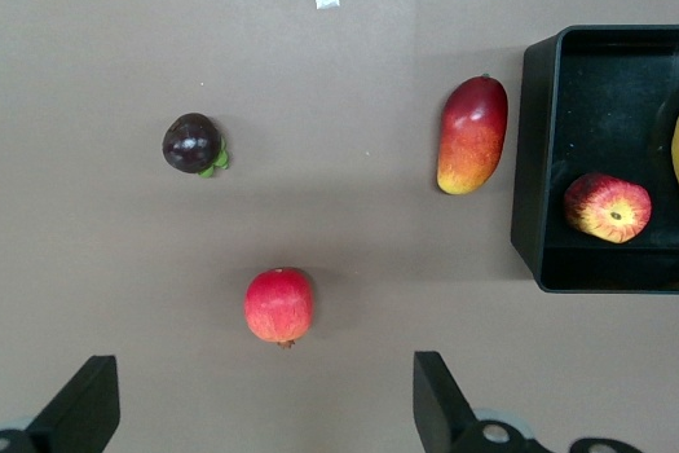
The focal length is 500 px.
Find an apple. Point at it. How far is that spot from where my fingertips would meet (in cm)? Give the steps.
Where the fingertips would meet: pixel (268, 364), depth: about 16.4 cm
Apple: pixel (608, 207), depth: about 48.5 cm
Ahead = object depth - fingertip depth = 48.5 - 16.4 = 32.1 cm
Right of the fingertips: about 31.1 cm
Down from the fingertips: about -3.0 cm
Distance = sqrt(ahead^2 + right^2 + down^2) = sqrt(32.1^2 + 31.1^2 + (-3.0)^2) = 44.8 cm
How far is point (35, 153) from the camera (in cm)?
57.2
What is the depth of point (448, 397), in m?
0.120
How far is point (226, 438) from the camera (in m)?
0.633
